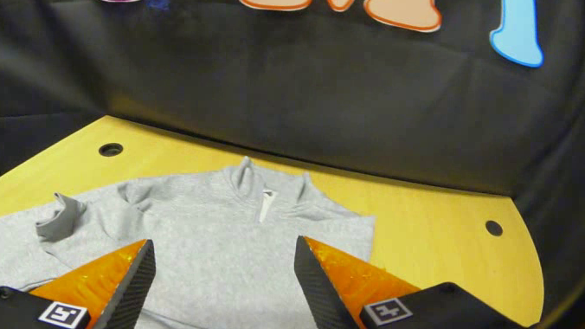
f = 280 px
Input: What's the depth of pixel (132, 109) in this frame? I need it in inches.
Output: ~20.9 in.
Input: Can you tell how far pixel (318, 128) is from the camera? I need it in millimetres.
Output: ~517 mm.
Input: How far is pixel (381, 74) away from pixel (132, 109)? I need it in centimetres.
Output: ~52.2 cm.
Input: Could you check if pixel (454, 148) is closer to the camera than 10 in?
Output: No.
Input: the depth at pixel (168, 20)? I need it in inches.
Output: ~15.4 in.
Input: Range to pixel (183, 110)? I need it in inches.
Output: ~20.5 in.
